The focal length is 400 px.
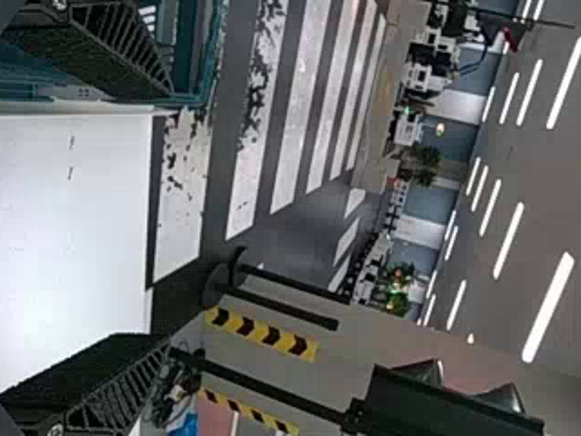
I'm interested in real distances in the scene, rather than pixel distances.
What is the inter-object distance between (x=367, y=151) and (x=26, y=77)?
674.3cm

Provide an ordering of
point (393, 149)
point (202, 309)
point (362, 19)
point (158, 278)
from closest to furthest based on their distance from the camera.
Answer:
1. point (158, 278)
2. point (202, 309)
3. point (362, 19)
4. point (393, 149)

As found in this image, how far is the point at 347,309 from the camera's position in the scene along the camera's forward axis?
3089mm

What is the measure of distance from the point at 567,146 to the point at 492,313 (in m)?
2.535

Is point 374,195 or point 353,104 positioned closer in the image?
point 353,104

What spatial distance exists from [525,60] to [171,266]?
376.27 inches

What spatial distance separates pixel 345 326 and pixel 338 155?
113.16 inches

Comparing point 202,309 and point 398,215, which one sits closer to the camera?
point 202,309

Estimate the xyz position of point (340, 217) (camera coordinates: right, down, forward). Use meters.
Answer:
(0.843, -0.015, 6.535)

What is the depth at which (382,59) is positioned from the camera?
615.1 centimetres

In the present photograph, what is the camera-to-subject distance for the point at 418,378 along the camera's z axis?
167.2cm

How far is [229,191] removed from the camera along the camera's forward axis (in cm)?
258.1

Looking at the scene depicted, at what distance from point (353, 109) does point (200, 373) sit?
12.499ft

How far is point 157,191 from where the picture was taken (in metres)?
1.880

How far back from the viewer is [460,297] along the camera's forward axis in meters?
8.206

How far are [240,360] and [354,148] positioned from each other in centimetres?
424.7

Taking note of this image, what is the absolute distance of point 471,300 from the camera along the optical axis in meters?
7.106

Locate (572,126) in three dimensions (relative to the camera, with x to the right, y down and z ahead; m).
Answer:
(3.388, -1.104, 4.433)

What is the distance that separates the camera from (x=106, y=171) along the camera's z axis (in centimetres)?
54.5

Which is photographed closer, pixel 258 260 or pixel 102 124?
pixel 102 124

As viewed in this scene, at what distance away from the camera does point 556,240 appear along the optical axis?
401.1 centimetres

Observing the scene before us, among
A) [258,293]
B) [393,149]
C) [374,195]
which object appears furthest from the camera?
[374,195]

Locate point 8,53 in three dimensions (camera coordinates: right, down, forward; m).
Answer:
(-0.259, -0.152, 0.381)
